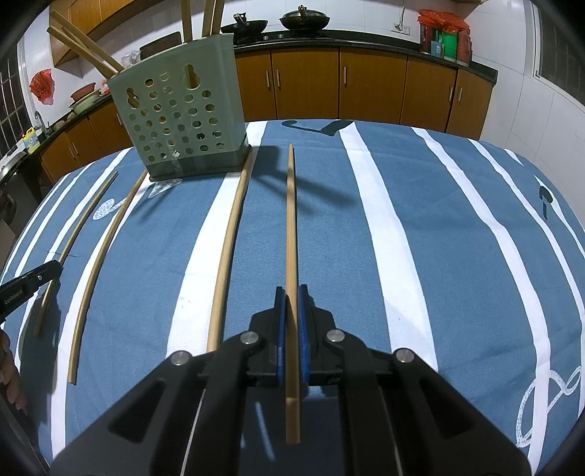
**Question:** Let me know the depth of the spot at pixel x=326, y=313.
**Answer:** approximately 9.2 cm

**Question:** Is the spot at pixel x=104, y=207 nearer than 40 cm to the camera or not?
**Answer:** yes

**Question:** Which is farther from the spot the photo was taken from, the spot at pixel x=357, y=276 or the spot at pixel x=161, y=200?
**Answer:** the spot at pixel x=161, y=200

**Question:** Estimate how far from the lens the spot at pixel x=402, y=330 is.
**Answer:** approximately 11.1 cm

